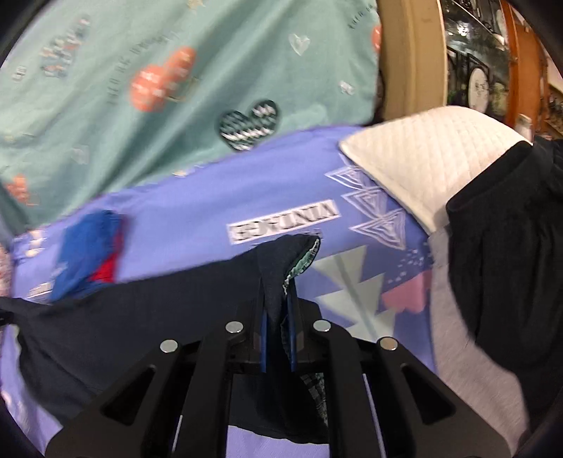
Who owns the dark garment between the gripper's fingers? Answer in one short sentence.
The photo can't tell me who owns it.
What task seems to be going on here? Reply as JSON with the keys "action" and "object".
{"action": "handling or folding", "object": "dark garment"}
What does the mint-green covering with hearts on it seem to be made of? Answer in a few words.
Soft fabric
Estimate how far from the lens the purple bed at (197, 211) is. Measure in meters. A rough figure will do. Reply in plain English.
The depth is 0.35 m.
